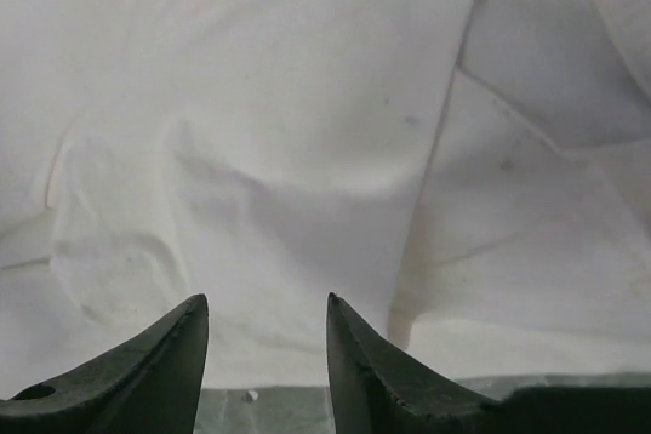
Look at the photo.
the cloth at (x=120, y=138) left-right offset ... left by 7 centimetres
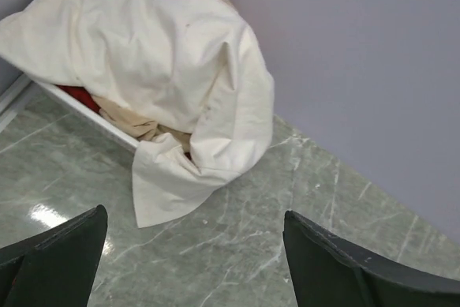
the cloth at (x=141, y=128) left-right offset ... left by 8 centimetres
